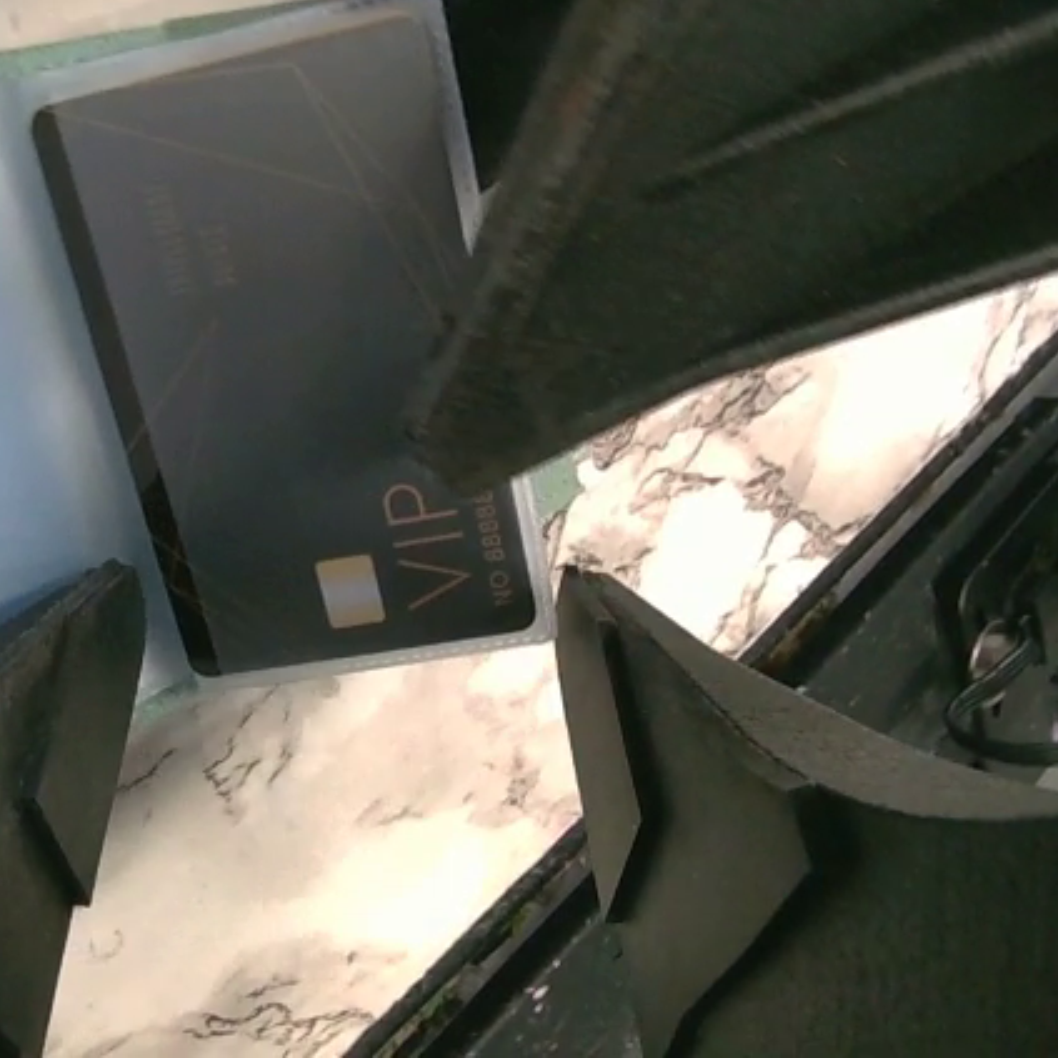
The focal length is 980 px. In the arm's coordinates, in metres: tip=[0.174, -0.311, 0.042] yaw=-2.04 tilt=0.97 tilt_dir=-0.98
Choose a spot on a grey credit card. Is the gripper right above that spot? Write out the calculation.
Grey credit card: pixel (258, 208)
Going straight down, the gripper lands at: (346, 594)
Gap right in the image ~ -0.020 m
Gap up in the image ~ 0.054 m
Image right, in the arm's axes = (cos(yaw), sin(yaw)) = (cos(-2.04), sin(-2.04)) = (-0.452, -0.892)
Image up, in the arm's axes = (-sin(yaw), cos(yaw)) = (0.892, -0.452)
Move = gap right * image right + gap up * image up = -0.020 * (-0.452, -0.892) + 0.054 * (0.892, -0.452) = (0.057, -0.007) m
Target = tip + move = (0.174, -0.311) + (0.057, -0.007) = (0.231, -0.318) m
Distance to move = sqrt(0.057**2 + (-0.007)**2) = 0.057 m
Lined up (within 0.02 m)? 0.057 >= 0.02, so no
